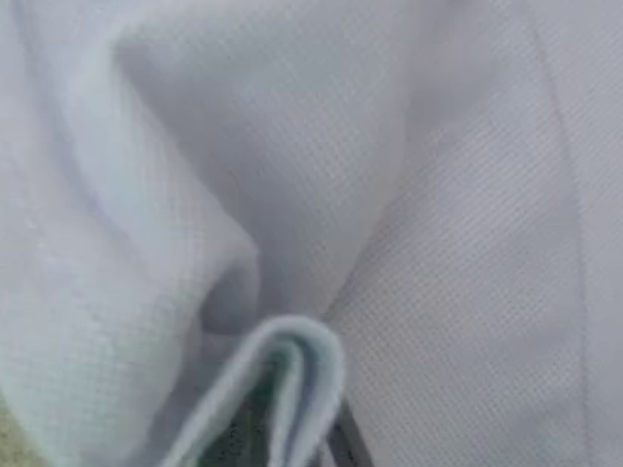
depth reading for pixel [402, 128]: 4.3 inches
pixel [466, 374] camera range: 4.5 inches
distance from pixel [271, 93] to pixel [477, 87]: 1.4 inches
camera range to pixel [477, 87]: 4.6 inches
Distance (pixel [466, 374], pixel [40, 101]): 2.8 inches
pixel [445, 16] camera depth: 4.4 inches
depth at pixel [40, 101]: 3.7 inches
